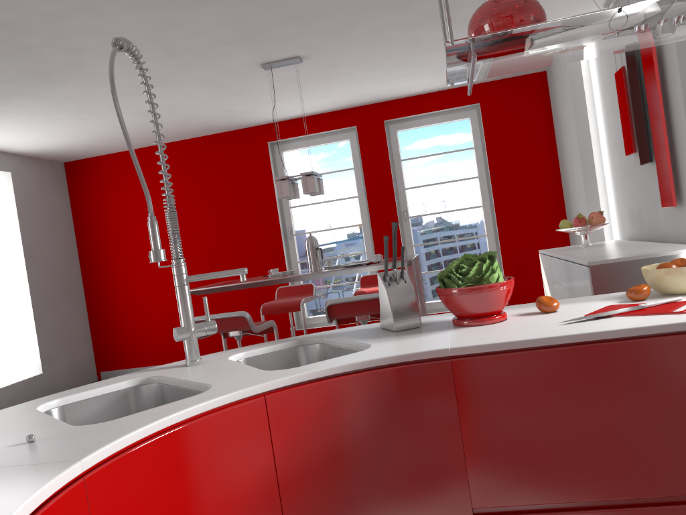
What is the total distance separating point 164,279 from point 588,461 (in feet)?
19.9

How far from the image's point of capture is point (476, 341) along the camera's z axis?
1461 mm

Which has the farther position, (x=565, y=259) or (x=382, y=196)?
(x=382, y=196)

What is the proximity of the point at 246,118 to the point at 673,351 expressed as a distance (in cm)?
536

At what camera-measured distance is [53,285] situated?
653 cm

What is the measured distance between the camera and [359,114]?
20.8ft

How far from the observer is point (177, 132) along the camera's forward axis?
6318 millimetres

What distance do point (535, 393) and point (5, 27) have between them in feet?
10.9

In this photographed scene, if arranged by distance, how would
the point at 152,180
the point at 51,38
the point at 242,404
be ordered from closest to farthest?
the point at 242,404 → the point at 51,38 → the point at 152,180

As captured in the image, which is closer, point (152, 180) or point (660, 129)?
point (660, 129)

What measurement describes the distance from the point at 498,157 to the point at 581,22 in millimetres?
4760

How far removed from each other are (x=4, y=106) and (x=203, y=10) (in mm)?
2188

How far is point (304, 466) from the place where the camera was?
4.53ft

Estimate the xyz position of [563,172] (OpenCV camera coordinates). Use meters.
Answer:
(2.17, -0.84, 5.85)

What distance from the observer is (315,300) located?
21.9 feet

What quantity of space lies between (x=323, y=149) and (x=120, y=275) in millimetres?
2790

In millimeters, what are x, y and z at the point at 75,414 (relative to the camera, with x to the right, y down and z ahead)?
(-695, 408, 1542)

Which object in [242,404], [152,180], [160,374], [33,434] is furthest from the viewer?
[152,180]

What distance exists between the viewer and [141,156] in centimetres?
682

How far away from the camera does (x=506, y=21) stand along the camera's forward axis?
5.11ft

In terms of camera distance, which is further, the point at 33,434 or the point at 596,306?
the point at 596,306

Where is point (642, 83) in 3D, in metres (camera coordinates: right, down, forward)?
(1.98, -1.15, 3.93)

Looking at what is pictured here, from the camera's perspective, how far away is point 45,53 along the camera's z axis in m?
3.67
